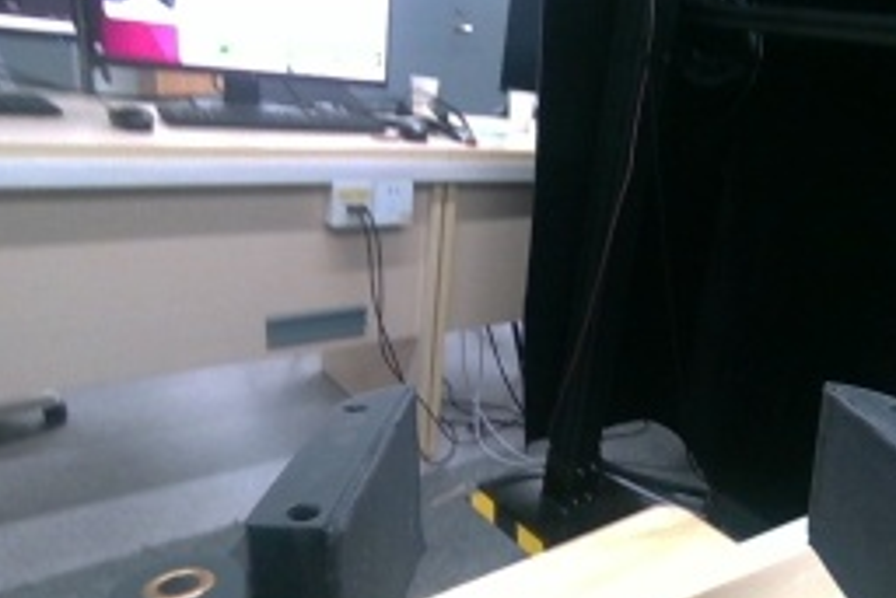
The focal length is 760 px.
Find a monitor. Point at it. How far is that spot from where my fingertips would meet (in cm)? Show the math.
Where the fingertips would meet: at (605, 448), depth ≈ 11.4 cm
Monitor: at (295, 33), depth ≈ 156.3 cm
Forward = object depth - fingertip depth = 156.3 - 11.4 = 144.9 cm
Right of the fingertips ≈ -51.7 cm
Down from the fingertips ≈ -76.2 cm
Straight-line distance = √(forward² + right² + down²) = √(144.9² + (-51.7)² + (-76.2)²) = 171.7 cm
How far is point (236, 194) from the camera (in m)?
1.30
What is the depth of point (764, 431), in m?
1.47
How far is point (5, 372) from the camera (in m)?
1.21
